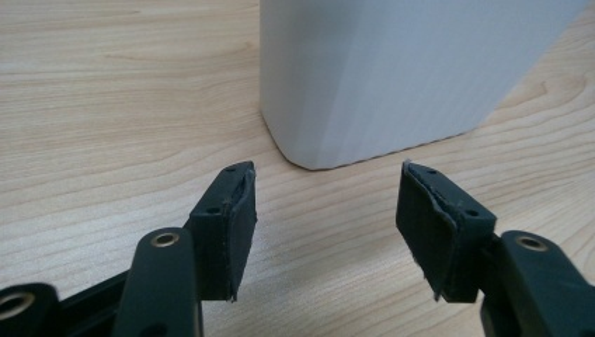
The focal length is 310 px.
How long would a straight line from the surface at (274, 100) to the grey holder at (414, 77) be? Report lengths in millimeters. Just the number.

65

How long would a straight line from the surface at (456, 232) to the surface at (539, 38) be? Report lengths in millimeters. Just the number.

125

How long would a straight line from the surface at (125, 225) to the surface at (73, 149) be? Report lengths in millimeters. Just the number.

55

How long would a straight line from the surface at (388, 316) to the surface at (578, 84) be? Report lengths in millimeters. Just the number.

277

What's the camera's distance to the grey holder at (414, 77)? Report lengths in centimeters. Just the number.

12.6

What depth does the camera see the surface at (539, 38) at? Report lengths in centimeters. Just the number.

13.9

